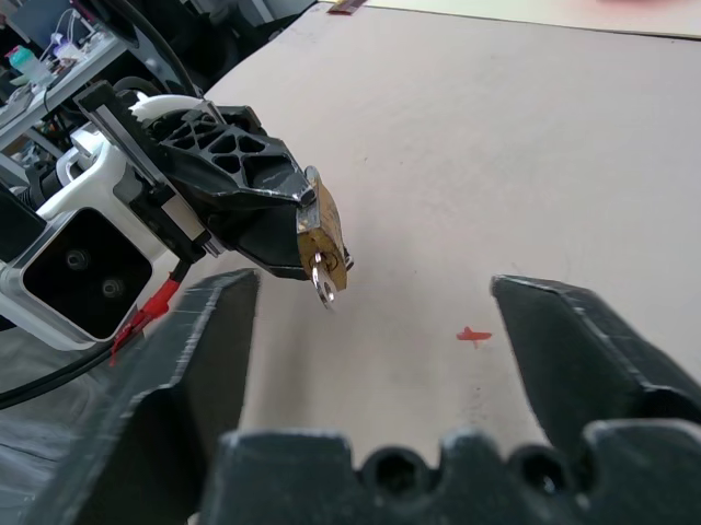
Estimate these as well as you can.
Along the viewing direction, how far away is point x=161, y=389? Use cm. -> Roughly 6.5 centimeters.
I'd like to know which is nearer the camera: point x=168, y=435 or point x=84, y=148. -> Point x=168, y=435 is closer to the camera.
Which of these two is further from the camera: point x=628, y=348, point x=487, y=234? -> That would be point x=487, y=234.
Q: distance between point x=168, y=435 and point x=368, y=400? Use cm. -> That's roughly 15.1 centimeters.
